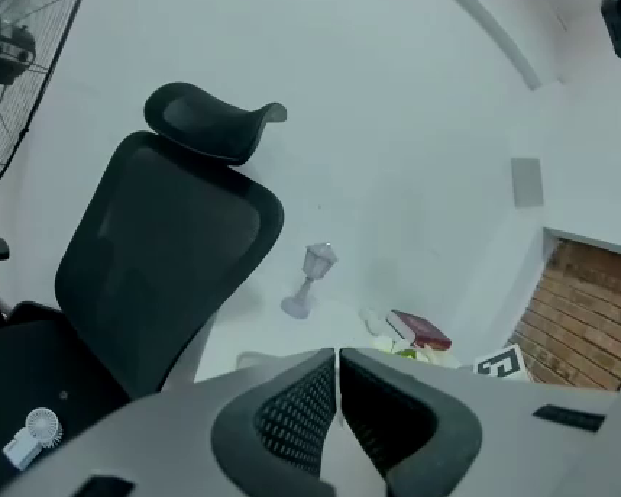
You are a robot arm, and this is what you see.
Given pixel [242, 102] and pixel [391, 171], return the one farther from the camera.
Answer:
Pixel [391, 171].
What's the depth to pixel [471, 193]?
Answer:
69.6 centimetres.
Can you tell how far pixel [517, 160] is from the camera?
Answer:
66.1 centimetres.
Depth of pixel [516, 109] from the viewer?
Answer:
63.5 centimetres.
Let me know the depth of pixel [465, 163].
Answer:
66.3 centimetres.
how far pixel [516, 109] from pixel [471, 193]
Answer:
52.9 centimetres.
